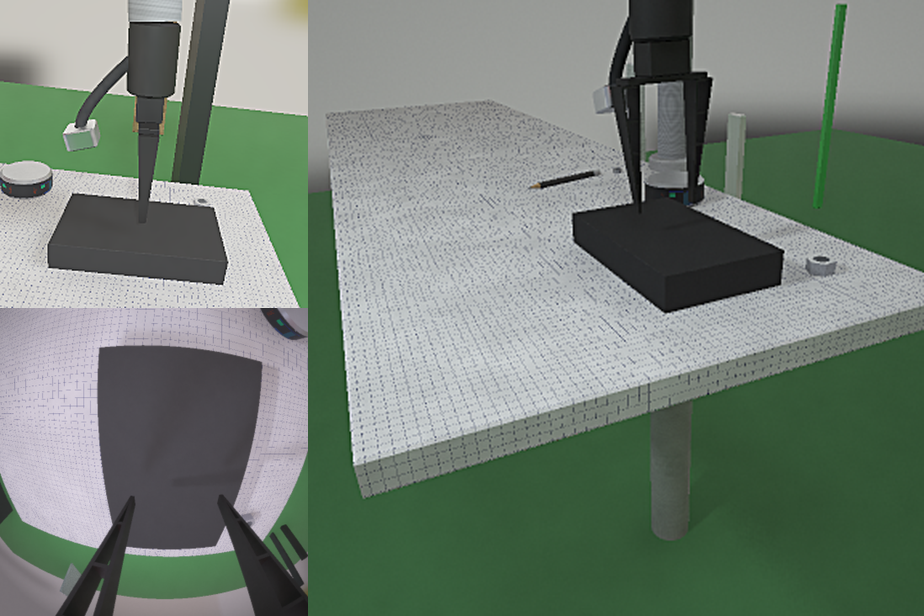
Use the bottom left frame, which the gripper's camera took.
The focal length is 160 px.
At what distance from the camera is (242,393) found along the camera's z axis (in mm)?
97

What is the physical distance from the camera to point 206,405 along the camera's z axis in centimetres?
10.3

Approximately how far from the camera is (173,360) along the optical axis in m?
0.090

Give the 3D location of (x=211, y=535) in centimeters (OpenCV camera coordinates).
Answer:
(6.8, 9.4, 17.0)

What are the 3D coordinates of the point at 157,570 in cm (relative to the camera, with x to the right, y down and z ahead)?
(3.1, 169.0, 200.0)

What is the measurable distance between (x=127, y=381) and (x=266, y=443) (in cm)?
16.8

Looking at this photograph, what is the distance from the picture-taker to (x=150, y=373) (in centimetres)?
9.5

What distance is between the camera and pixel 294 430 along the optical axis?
14.2 centimetres

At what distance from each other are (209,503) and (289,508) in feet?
7.135

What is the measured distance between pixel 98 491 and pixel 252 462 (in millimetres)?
198

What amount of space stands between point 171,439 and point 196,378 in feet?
0.161

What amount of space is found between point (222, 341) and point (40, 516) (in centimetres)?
39.0

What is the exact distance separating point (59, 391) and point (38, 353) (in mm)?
60

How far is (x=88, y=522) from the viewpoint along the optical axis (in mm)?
225

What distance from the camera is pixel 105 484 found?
13.9 cm

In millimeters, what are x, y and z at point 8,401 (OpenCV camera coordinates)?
(-213, -72, 143)

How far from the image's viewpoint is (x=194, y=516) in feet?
0.503

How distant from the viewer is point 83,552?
6.232ft
